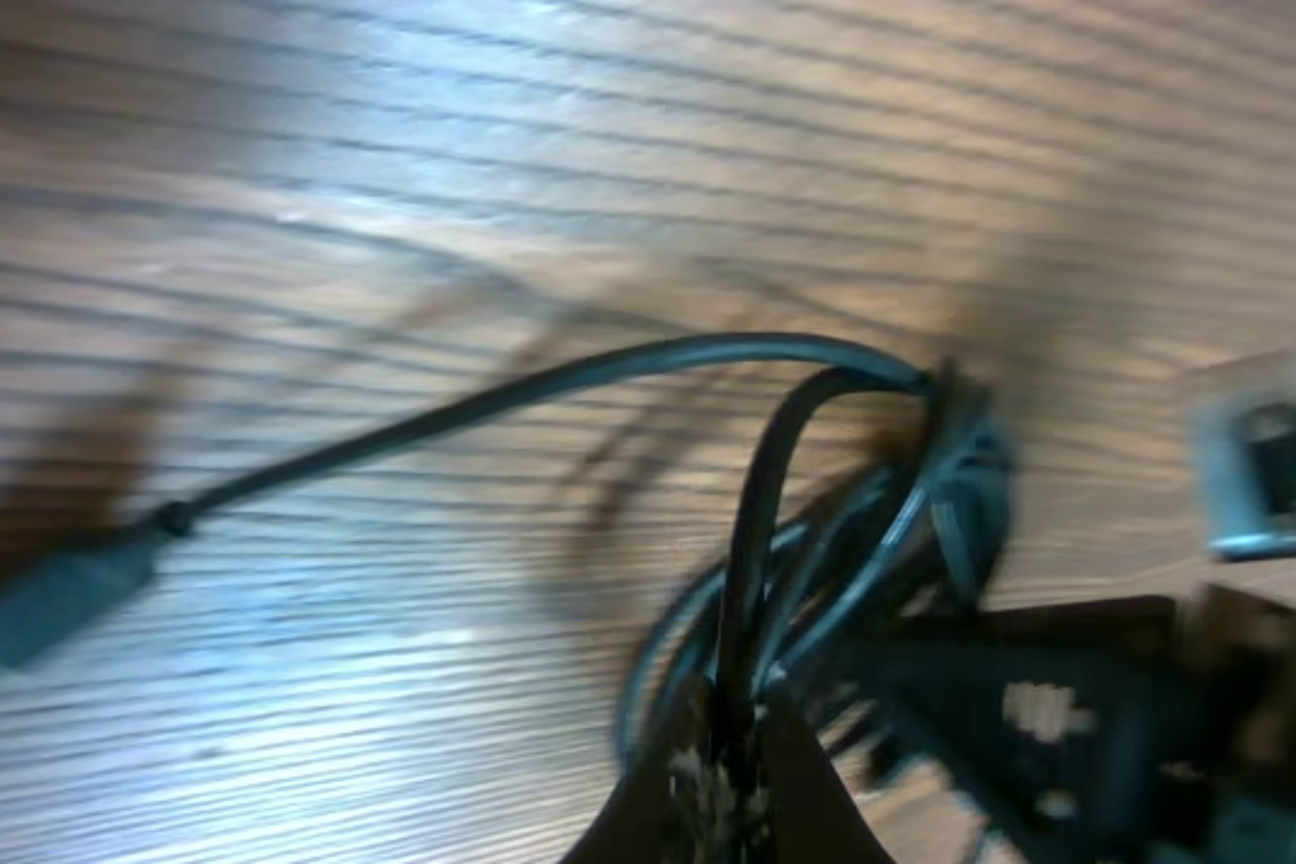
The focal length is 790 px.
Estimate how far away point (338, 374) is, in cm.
13.1
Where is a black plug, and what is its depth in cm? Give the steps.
Position in the image: (76, 583)
Endpoints: (51, 551), (94, 619)
Apparent size = sqrt((94 - 51)^2 + (619 - 551)^2) = 80 px
Real size: about 1.2 cm
Depth = focal length * real size / apparent size = 790 * 1.2 / 80 = 11.8 cm
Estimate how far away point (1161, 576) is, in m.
0.32
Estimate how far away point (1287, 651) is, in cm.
17.1
